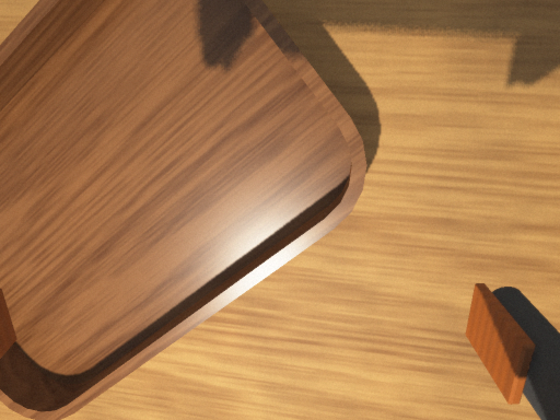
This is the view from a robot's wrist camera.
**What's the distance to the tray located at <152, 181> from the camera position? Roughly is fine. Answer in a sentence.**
From the look of it, the tray located at <152, 181> is 228 millimeters from the camera.

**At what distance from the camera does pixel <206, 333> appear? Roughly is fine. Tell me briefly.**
The depth of pixel <206, 333> is 246 millimeters.

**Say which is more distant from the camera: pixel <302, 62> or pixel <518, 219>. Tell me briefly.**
For pixel <302, 62> versus pixel <518, 219>, the deeper object is pixel <518, 219>.

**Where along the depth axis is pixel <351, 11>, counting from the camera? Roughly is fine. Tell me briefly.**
Measured from the camera, pixel <351, 11> is 197 millimeters away.

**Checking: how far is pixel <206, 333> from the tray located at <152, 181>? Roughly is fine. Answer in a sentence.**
The straight-line distance between pixel <206, 333> and the tray located at <152, 181> is 93 millimeters.

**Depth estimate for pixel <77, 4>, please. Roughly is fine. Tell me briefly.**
The camera is separated from pixel <77, 4> by 199 millimeters.

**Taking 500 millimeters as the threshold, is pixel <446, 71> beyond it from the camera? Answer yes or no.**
no

